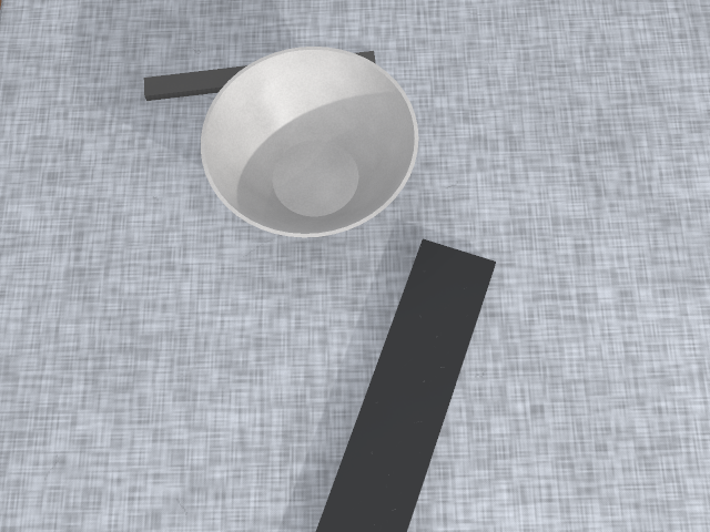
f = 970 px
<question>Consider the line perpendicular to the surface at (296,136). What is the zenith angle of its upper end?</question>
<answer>51°.</answer>
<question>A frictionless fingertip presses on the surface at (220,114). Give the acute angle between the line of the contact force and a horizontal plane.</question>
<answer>28°.</answer>
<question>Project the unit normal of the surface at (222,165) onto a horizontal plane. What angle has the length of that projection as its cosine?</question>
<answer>33°.</answer>
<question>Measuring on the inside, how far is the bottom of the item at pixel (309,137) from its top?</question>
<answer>34 mm.</answer>
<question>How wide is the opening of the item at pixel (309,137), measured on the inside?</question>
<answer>85 mm.</answer>
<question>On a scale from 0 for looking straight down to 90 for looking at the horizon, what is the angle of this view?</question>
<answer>22°.</answer>
